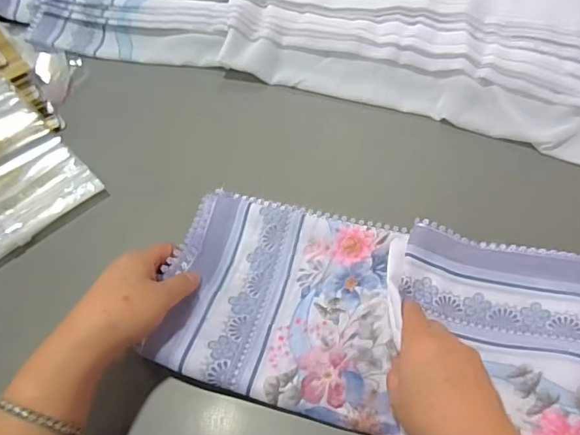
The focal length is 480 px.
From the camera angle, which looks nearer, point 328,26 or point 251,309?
point 251,309

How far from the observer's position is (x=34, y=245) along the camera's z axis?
0.481 meters

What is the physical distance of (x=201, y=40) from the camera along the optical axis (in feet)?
1.983

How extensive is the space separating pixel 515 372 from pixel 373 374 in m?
0.114

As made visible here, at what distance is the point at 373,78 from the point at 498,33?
6.12 inches

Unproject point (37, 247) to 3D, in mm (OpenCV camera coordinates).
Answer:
(-243, 29, 483)

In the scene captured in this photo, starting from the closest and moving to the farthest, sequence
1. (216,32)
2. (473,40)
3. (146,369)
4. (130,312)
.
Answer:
1. (130,312)
2. (146,369)
3. (473,40)
4. (216,32)

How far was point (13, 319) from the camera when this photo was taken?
0.476 metres

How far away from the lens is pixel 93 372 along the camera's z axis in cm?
33.5

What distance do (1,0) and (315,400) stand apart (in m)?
0.640

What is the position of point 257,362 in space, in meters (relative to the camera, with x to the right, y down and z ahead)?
(-0.026, 0.117, 0.389)

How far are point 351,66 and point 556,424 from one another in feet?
1.388

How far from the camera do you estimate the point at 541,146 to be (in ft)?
1.687

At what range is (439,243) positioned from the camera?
0.438 metres

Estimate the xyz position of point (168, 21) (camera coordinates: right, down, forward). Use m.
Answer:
(-0.151, -0.245, 0.608)

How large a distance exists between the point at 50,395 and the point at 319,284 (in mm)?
224

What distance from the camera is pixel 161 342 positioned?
38.6 centimetres

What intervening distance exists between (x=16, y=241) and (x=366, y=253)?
330 millimetres

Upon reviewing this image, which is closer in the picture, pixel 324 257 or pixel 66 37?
pixel 324 257

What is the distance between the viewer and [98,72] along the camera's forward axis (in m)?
0.604

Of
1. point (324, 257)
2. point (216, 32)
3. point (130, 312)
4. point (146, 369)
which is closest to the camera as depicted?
point (130, 312)

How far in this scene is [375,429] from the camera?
36.7 cm

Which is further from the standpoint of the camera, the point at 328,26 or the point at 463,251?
the point at 328,26
